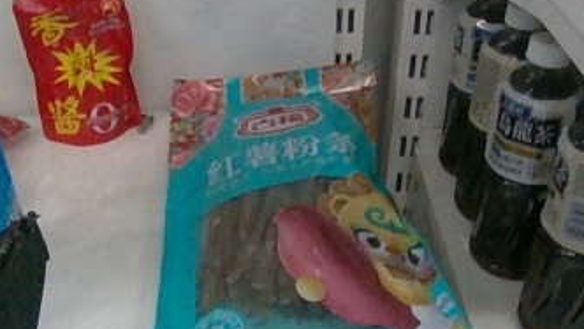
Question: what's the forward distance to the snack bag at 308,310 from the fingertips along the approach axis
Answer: The approach depth from the fingertips to the snack bag at 308,310 is about 229 millimetres.

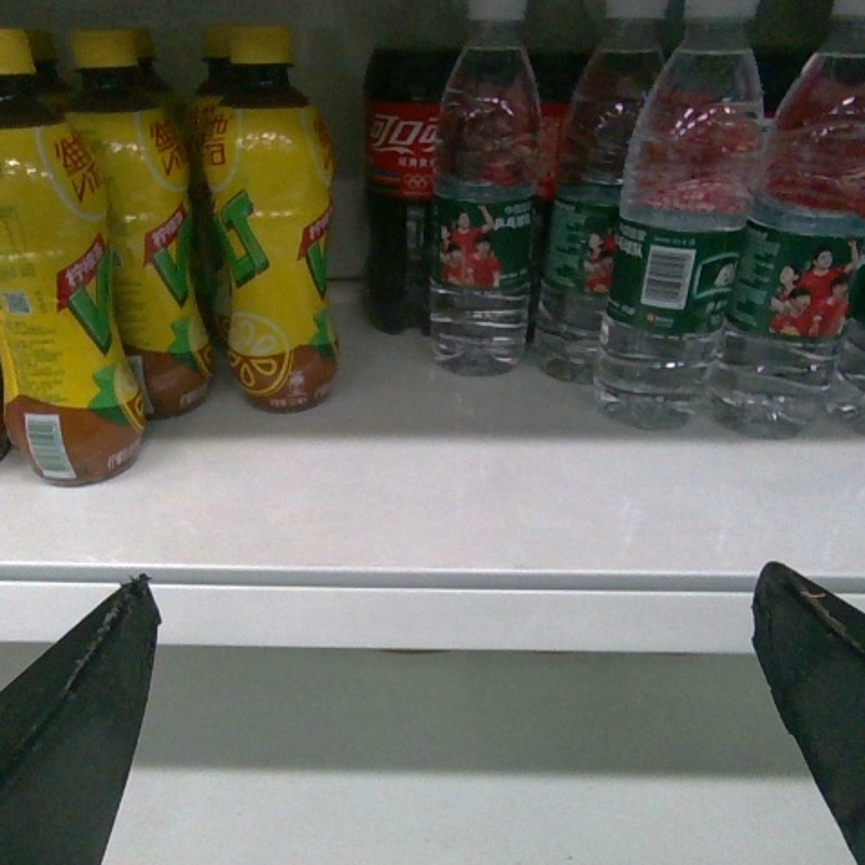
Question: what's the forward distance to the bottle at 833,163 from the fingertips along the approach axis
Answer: The approach depth from the fingertips to the bottle at 833,163 is about 283 millimetres.

